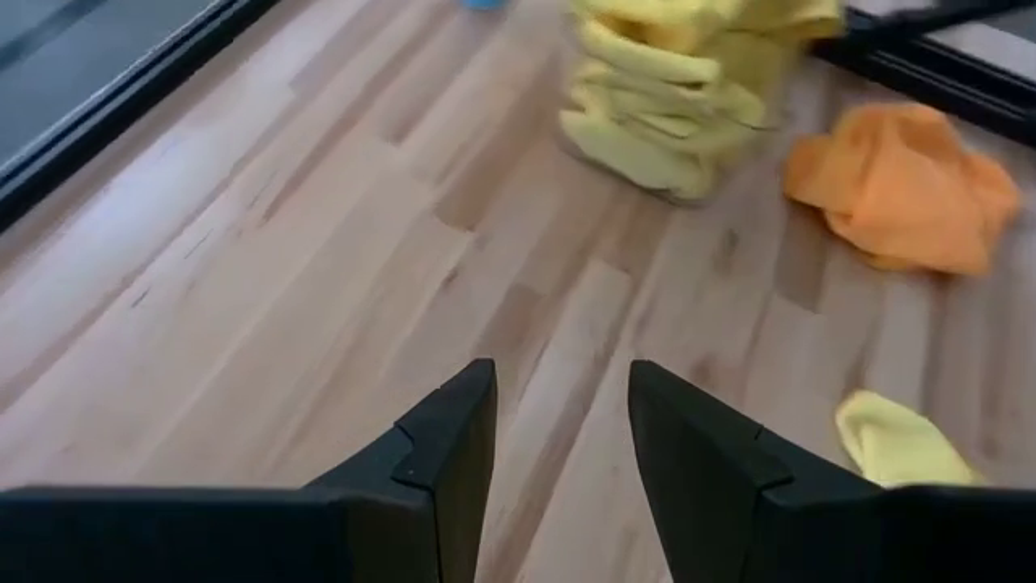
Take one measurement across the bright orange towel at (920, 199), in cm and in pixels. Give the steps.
Physical size ≈ 15.8 cm
Opposite edges: (835, 131), (991, 255)
Apparent size = sqrt((991 - 835)^2 + (255 - 131)^2) = 199 px
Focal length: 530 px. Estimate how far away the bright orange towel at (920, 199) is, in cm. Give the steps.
Distance from the camera = focal length * physical size / apparent size = 530 * 15.8 / 199 = 42.1 cm
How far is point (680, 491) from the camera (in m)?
0.082
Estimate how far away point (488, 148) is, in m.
0.440
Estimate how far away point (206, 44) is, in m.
0.437
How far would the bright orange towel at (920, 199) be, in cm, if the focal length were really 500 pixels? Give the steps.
Distance from the camera = focal length * physical size / apparent size = 500 * 15.8 / 199 = 39.7 cm
